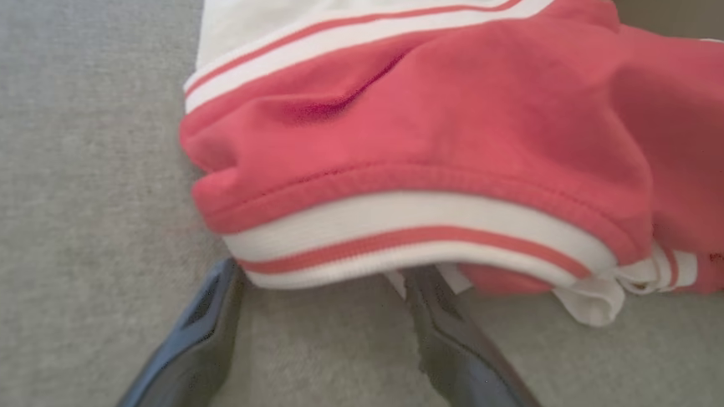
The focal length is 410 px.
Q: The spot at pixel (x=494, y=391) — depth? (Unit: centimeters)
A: Looks like 6.7 centimeters.
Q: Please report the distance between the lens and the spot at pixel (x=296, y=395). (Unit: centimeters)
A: It's roughly 8.5 centimeters from the lens.
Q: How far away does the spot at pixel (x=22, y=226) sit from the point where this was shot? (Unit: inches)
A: I'd estimate 3.2 inches.
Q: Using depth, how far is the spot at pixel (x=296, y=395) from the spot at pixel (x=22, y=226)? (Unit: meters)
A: They're about 0.070 meters apart.
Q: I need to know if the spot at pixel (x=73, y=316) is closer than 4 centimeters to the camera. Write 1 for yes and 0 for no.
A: 0
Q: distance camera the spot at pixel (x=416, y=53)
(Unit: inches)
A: That's 4.1 inches.
